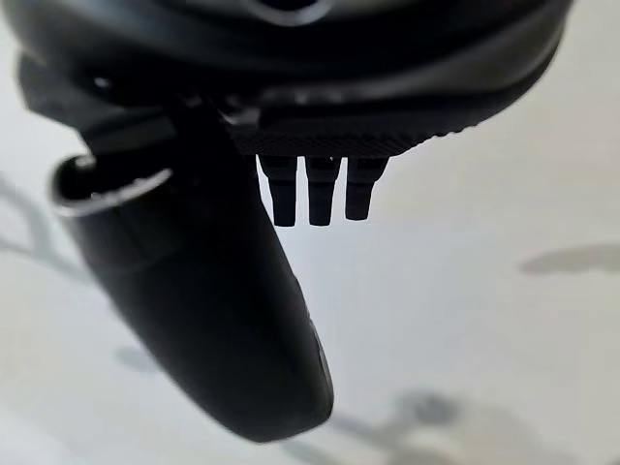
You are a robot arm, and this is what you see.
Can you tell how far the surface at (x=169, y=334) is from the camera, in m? 0.065 metres from the camera.
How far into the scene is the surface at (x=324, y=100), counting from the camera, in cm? The camera is 6.1 centimetres from the surface at (x=324, y=100).
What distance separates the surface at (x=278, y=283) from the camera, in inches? The camera is 2.8 inches from the surface at (x=278, y=283).
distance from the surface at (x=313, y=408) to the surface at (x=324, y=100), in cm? About 8.6 centimetres apart.
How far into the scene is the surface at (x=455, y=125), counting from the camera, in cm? Approximately 7.6 centimetres.
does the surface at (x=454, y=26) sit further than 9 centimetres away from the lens no
